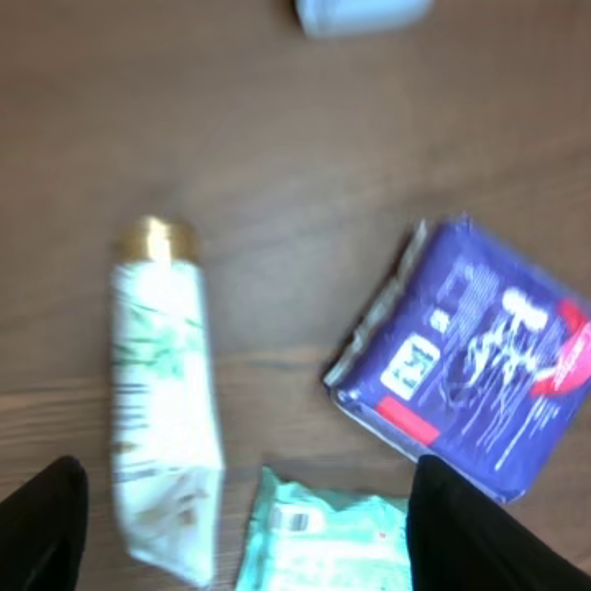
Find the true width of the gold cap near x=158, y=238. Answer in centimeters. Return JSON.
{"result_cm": 2.6}

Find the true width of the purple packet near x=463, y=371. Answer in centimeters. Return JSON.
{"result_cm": 13.1}

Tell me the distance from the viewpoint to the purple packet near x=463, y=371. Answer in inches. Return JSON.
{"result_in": 11.8}

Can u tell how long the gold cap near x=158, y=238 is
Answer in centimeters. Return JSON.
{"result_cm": 4.4}

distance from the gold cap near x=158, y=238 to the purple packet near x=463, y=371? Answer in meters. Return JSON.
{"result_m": 0.190}

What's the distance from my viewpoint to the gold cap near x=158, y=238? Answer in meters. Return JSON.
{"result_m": 0.311}

